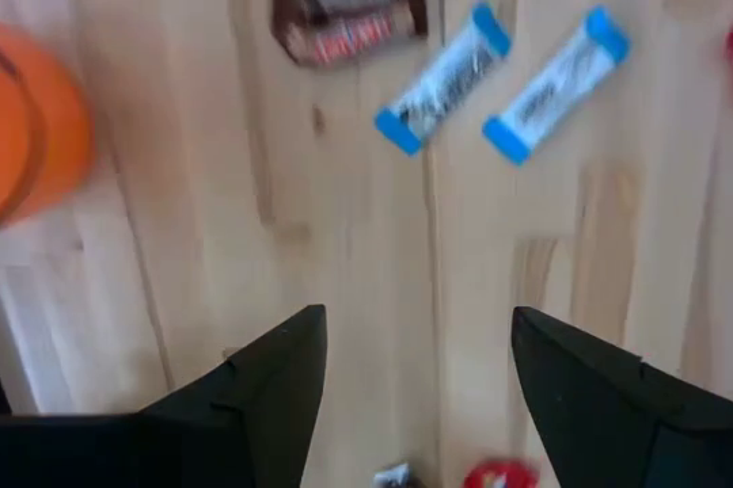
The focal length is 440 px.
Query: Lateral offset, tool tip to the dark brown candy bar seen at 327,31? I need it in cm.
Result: 4.2 centimeters to the left.
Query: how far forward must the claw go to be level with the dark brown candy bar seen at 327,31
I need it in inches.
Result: 7.4 inches.
